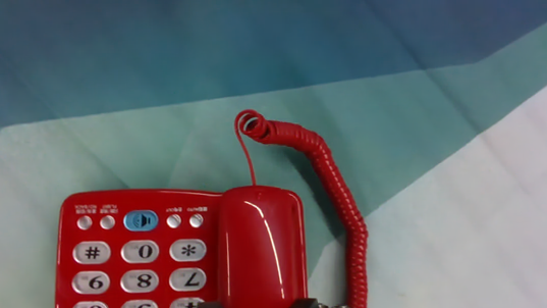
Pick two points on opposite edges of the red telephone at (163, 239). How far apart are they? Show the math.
Physical size ≈ 19.7 cm
Edge pixels: (57, 260), (353, 202)
Apparent size = √((353 - 57)² + (260 - 202)²) = 302 px
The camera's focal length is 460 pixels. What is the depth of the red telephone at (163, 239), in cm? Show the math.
Depth = focal length × physical size / apparent size = 460 × 19.7 / 302 = 30.0 cm
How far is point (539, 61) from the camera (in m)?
0.330
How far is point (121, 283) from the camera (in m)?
0.287
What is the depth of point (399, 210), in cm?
33.4
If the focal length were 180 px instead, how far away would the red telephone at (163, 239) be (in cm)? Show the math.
Depth = focal length × physical size / apparent size = 180 × 19.7 / 302 = 11.7 cm
